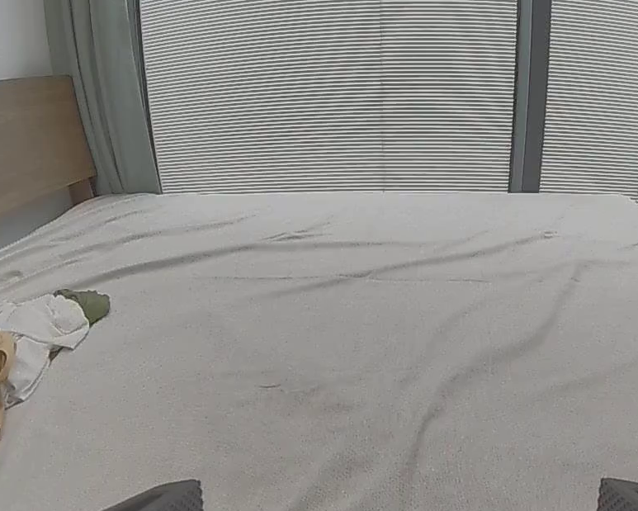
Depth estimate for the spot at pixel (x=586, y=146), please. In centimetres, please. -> 124 centimetres.
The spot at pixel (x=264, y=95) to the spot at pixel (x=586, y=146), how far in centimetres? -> 114 centimetres.
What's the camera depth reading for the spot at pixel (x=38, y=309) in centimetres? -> 69 centimetres.
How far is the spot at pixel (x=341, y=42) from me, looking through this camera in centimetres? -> 139 centimetres.
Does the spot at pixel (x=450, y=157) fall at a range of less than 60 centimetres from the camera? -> No.
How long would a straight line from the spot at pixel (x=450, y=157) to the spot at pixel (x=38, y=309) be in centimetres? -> 129 centimetres.
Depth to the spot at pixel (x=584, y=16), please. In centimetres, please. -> 110 centimetres.
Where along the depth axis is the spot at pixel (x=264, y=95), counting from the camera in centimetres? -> 150 centimetres.
